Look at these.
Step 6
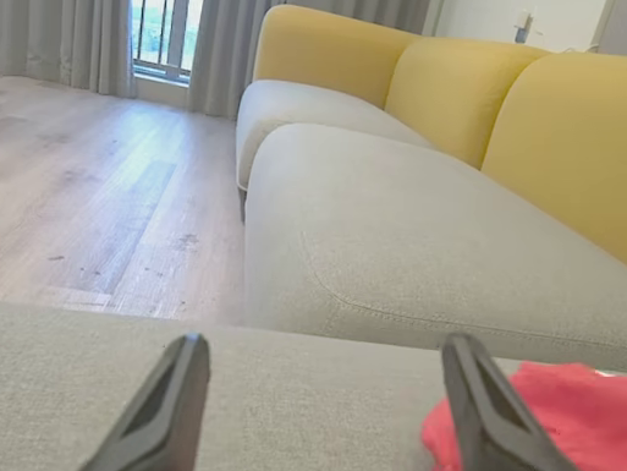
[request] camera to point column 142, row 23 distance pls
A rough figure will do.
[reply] 12 ft.
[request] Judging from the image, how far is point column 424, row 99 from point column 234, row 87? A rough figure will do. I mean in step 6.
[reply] 5 ft.
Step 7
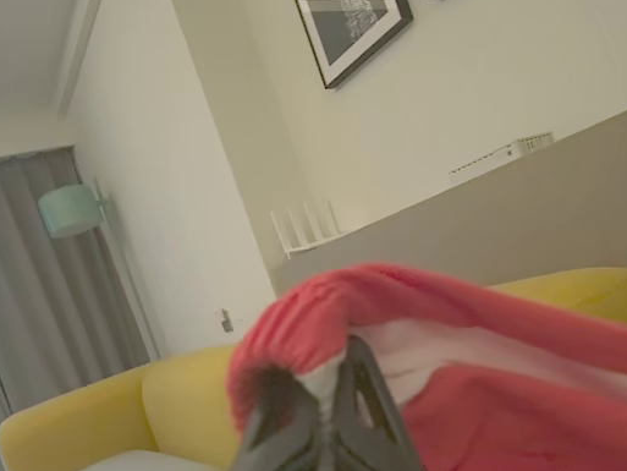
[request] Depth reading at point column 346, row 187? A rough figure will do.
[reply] 7 ft.
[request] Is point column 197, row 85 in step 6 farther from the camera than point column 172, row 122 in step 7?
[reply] Yes.
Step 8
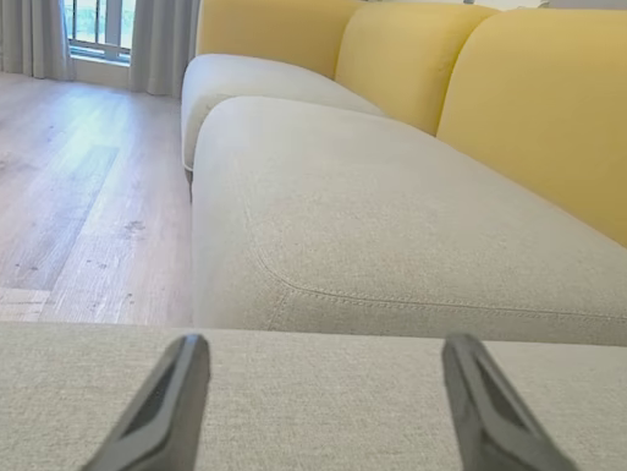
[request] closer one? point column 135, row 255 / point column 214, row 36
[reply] Point column 135, row 255.
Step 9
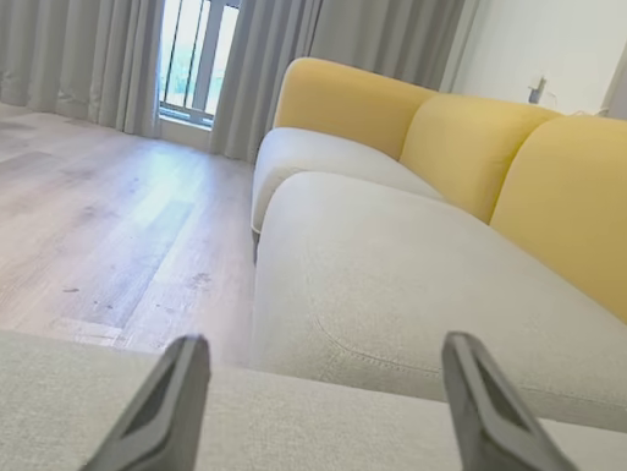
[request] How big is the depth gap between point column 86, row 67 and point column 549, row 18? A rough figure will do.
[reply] 4 ft.
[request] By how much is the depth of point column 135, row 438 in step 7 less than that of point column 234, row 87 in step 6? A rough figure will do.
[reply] 3 ft.
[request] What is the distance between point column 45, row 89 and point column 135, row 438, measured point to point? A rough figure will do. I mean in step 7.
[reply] 7 ft.
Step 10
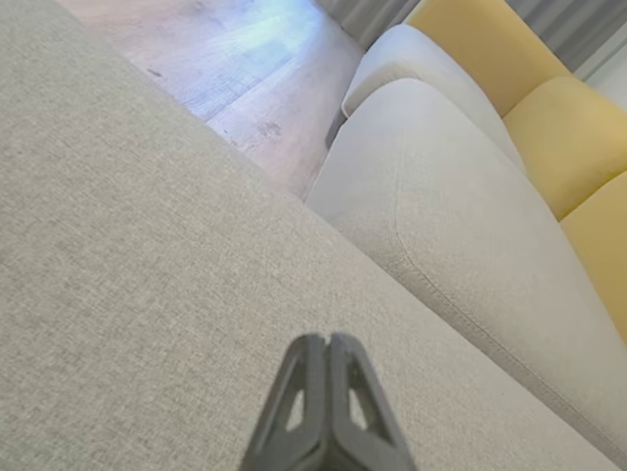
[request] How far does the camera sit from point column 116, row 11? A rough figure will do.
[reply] 5 ft.
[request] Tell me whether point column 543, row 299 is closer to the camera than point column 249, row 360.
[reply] No.
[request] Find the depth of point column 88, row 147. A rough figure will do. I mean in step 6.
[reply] 8 ft.
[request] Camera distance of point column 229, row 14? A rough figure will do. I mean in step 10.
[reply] 7 ft.
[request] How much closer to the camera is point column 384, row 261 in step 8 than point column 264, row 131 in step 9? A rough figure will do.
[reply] 10 ft.
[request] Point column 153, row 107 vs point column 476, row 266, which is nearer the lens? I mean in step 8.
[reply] Point column 476, row 266.
